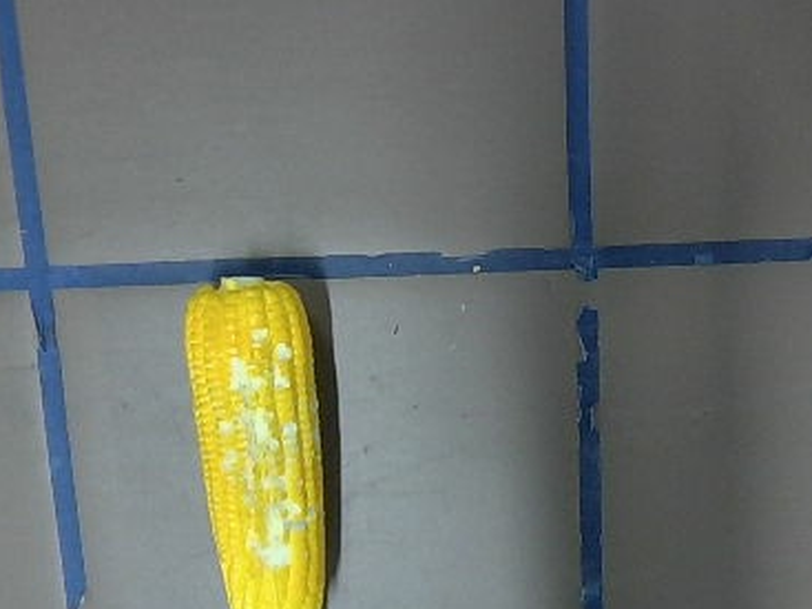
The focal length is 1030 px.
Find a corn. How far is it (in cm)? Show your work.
Pixel: (248, 326)
Edges: (207, 490), (319, 478)
Span in pixels = sqrt((319 - 207)^2 + (490 - 478)^2) = 113 px
Physical span: about 4.6 cm
Depth = focal length * physical span / span in pixels = 1030 * 4.6 / 113 = 41.9 cm
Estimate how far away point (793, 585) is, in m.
0.485
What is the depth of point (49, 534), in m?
0.471
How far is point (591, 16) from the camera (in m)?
0.431
